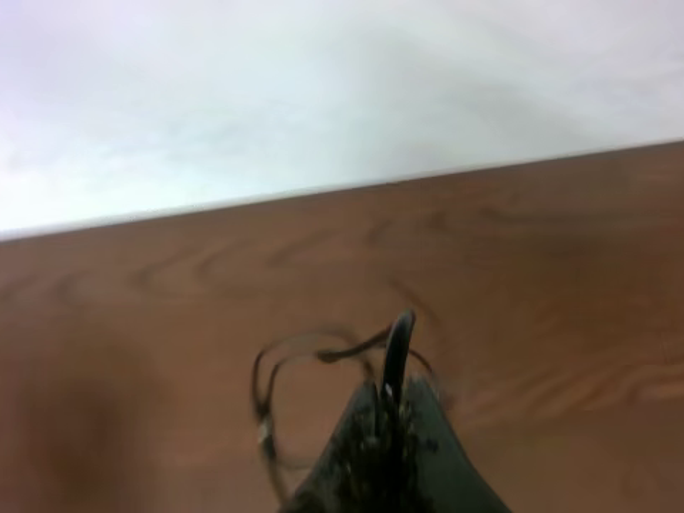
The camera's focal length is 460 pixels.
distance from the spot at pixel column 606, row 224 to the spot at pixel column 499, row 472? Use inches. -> About 13.9 inches
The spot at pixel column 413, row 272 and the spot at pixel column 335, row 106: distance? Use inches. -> About 9.2 inches
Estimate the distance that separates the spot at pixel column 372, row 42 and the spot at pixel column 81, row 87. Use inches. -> About 12.4 inches
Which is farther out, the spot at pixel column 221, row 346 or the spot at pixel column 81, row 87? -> The spot at pixel column 221, row 346
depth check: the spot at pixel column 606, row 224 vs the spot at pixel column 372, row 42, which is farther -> The spot at pixel column 606, row 224
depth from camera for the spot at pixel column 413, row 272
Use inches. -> About 23.9 inches
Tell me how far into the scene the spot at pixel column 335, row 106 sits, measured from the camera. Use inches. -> About 21.8 inches
